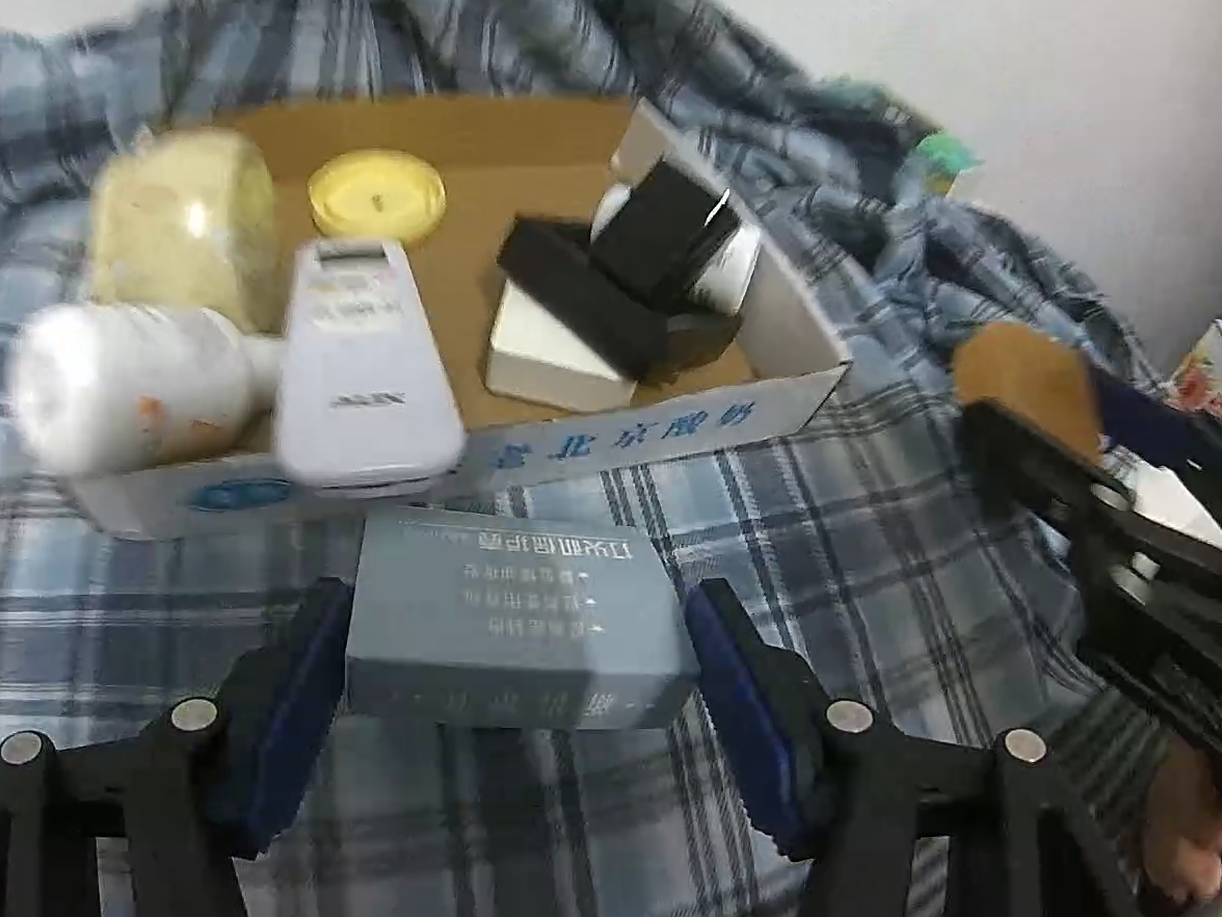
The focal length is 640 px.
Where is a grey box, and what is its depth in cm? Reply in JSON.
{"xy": [519, 623], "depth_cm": 10.3}
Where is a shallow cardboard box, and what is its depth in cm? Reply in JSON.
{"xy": [507, 159], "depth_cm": 29.7}
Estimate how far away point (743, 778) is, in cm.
7.4
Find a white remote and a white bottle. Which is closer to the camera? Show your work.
White remote: at (368, 412), depth ≈ 13.6 cm
White bottle: at (108, 389), depth ≈ 11.3 cm
Compare the depths: 11.3 < 13.6
Closer: white bottle
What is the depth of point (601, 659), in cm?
9.8
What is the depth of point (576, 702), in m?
0.099
